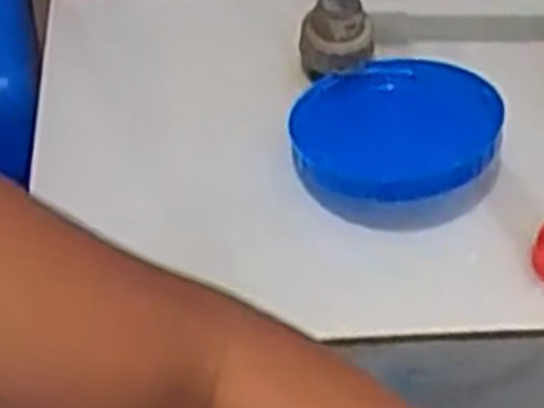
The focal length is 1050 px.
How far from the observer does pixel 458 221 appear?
2.011ft

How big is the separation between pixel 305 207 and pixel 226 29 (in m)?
0.142

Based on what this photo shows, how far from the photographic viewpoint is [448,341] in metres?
0.566

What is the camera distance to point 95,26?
2.235 ft

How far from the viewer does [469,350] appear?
0.574m

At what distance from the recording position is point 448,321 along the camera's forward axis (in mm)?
564

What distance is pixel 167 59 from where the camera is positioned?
0.675 m

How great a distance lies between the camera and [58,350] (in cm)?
30.4

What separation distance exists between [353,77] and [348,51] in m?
0.021

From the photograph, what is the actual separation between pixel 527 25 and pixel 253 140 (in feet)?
0.698

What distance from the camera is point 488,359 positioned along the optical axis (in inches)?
22.91

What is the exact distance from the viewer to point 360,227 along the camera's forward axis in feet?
1.986

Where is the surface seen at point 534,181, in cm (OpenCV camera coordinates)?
(15.5, -1.3, 61.9)

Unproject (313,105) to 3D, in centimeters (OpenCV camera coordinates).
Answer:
(2.5, -5.9, 63.5)

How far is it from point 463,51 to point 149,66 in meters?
0.202

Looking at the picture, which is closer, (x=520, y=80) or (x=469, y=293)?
(x=469, y=293)

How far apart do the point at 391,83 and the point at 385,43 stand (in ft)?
0.178

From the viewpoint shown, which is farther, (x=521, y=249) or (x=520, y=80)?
(x=520, y=80)

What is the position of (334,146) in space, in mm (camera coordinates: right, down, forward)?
(35, -32, 595)

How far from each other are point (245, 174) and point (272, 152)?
0.069ft

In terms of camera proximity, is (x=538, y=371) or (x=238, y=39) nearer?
(x=538, y=371)
